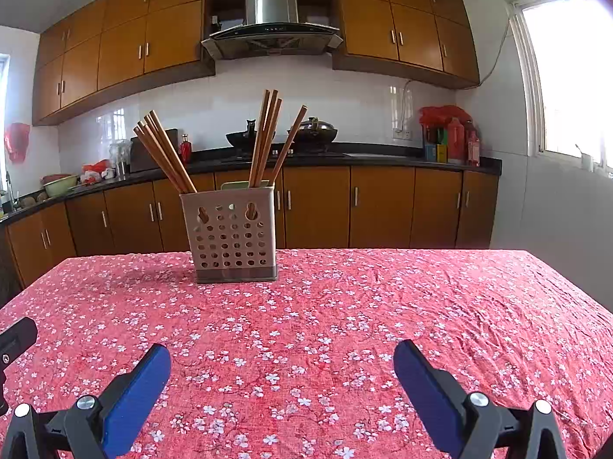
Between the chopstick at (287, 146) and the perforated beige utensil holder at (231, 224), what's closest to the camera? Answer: Going with the chopstick.
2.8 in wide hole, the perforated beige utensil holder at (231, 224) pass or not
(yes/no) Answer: no
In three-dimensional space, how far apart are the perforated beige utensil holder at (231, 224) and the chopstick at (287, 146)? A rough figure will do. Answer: It comes to 13 cm.
